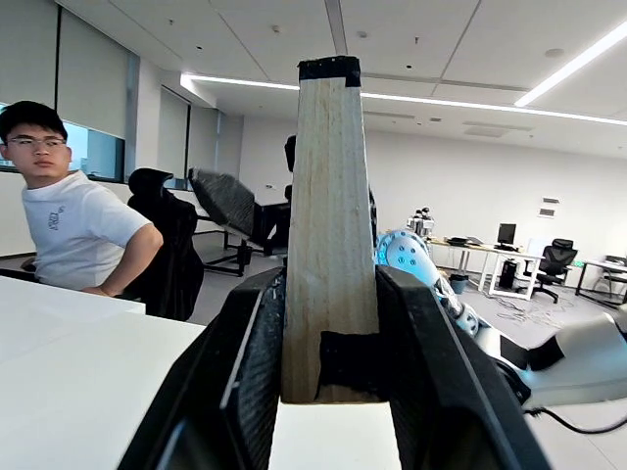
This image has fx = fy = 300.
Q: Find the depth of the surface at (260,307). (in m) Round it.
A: Approx. 0.07 m.
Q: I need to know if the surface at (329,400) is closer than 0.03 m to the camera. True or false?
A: False.
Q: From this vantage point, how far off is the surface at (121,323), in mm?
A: Approx. 646 mm.
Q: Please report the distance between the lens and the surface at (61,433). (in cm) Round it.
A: Approx. 35 cm.
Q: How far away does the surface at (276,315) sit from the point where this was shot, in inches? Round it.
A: Approx. 3 in.
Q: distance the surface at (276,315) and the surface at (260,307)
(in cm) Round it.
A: Approx. 1 cm.
